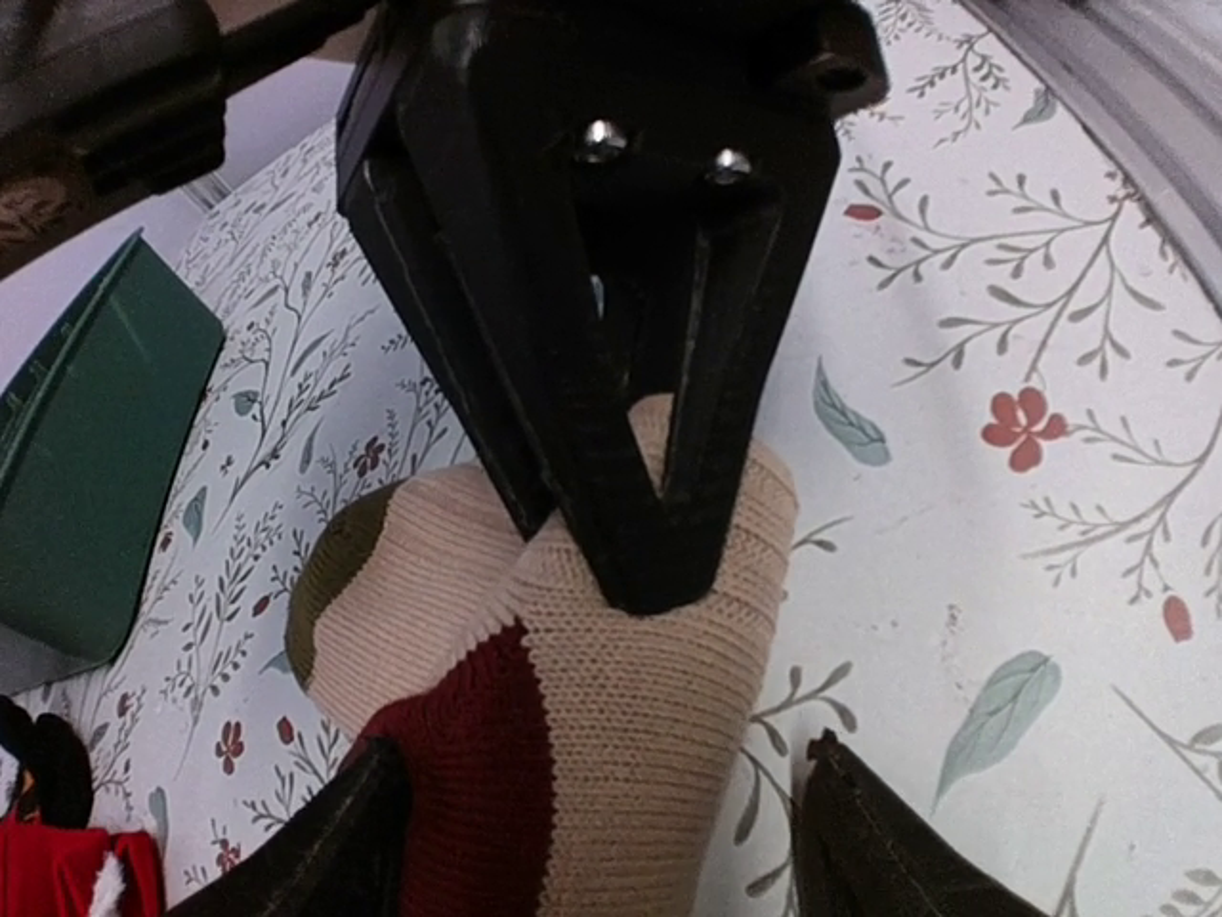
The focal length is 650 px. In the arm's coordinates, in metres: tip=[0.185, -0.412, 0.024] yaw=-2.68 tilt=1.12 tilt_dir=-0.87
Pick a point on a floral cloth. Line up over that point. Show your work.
Floral cloth: at (990, 411)
Going straight down, the gripper lands at: (607, 778)
Gap right in the image ≈ 0.077 m
Gap up in the image ≈ 0.062 m
Image right, in the arm's axes = (cos(yaw), sin(yaw)) = (cos(-2.68), sin(-2.68)) = (-0.895, -0.445)
Image up, in the arm's axes = (-sin(yaw), cos(yaw)) = (0.445, -0.895)
Move = gap right × image right + gap up × image up = 0.077 × (-0.895, -0.445) + 0.062 × (0.445, -0.895) = (-0.041, -0.090) m
Goal = tip + move = (0.185, -0.412) + (-0.041, -0.090) = (0.144, -0.502) m
Distance to move = √((-0.041)² + (-0.090)²) = 0.099 m
Lined up to begin with (within 0.02 m)? 0.099 ≥ 0.02, so no
